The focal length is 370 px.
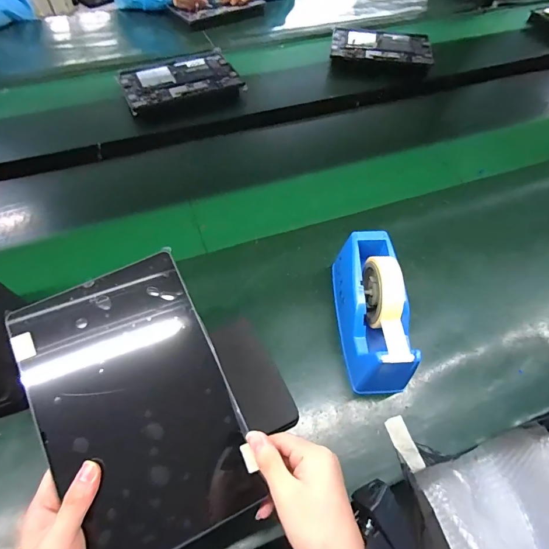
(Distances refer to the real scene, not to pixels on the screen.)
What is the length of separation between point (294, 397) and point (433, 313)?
0.25 m

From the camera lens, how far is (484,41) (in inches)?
47.64

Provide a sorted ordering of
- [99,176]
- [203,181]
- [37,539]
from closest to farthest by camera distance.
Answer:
[37,539], [99,176], [203,181]

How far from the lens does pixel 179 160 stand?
2.599ft

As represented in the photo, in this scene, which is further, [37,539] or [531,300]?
[531,300]

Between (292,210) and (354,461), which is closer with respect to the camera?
(354,461)

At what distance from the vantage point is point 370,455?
437 mm

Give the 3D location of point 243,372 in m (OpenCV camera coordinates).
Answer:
(-0.037, 0.120, 0.441)

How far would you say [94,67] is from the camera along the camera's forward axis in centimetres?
96.2

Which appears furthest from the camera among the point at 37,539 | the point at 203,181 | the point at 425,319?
the point at 203,181

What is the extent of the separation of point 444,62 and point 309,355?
4.206 ft

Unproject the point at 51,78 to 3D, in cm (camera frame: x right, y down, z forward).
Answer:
(-54.7, -47.9, 92.0)

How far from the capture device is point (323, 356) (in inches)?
19.41

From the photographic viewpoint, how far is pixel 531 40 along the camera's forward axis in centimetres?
115.9

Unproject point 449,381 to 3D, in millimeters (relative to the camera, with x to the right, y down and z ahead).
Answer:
(236, 145, 484)

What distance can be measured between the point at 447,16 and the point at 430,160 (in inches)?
31.50

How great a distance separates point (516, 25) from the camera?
1147 mm

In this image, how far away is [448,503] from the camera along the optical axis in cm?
48.8

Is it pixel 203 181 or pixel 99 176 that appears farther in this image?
pixel 203 181

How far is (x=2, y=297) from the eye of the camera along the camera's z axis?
1.435 feet

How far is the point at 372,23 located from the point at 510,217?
0.84 metres

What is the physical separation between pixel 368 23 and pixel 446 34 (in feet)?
0.96

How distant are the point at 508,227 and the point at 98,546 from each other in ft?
2.36
